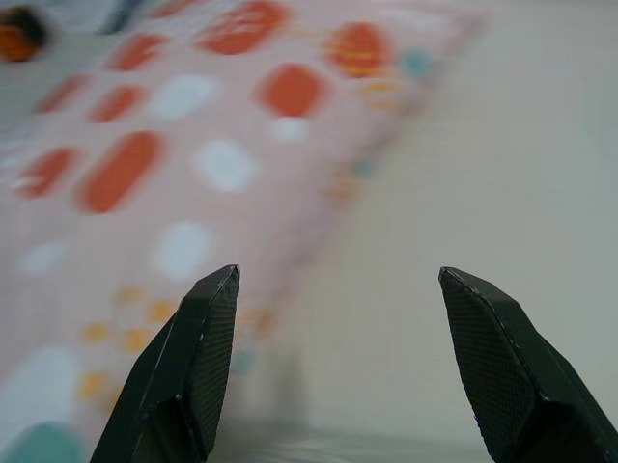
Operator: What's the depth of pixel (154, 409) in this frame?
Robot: 6.4 cm.
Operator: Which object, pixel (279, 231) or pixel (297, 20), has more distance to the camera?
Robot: Pixel (297, 20).
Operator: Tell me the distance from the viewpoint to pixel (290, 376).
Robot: 31.8 cm.
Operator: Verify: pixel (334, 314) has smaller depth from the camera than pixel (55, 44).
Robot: Yes.
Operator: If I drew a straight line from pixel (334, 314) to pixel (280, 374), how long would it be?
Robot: 6.8 cm.
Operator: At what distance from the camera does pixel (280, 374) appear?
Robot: 31.9 cm.
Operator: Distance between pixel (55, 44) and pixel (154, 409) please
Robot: 92.9 cm.
